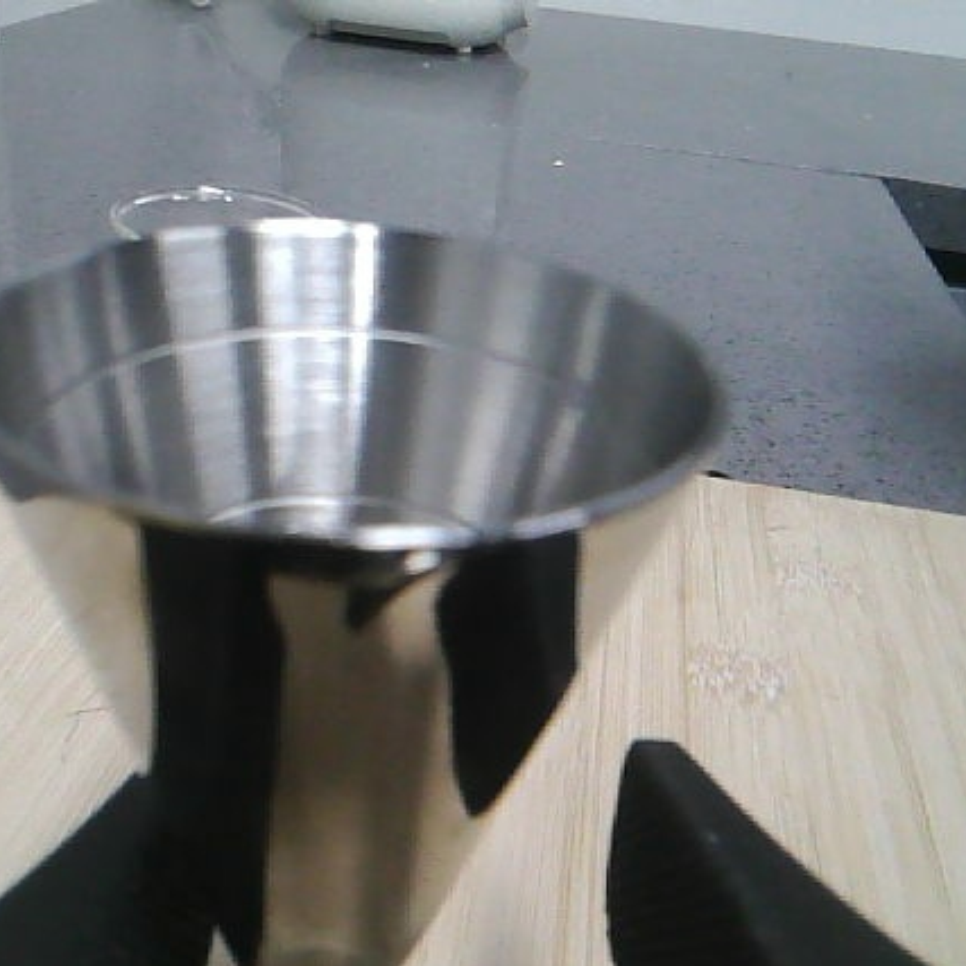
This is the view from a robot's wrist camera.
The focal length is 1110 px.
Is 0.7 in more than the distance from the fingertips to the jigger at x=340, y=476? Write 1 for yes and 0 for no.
0
